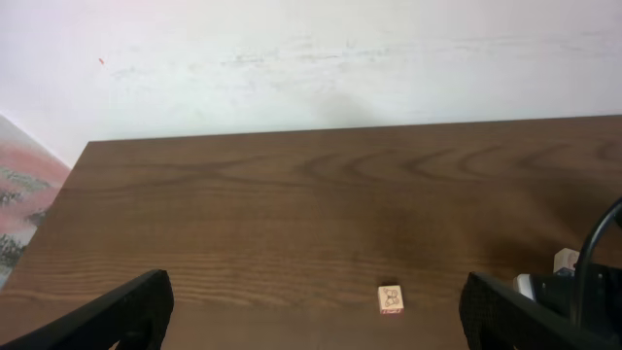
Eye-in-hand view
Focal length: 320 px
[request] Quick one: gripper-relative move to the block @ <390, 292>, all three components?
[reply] I'd say 10.6 cm right, 26.5 cm down and 25.0 cm forward.
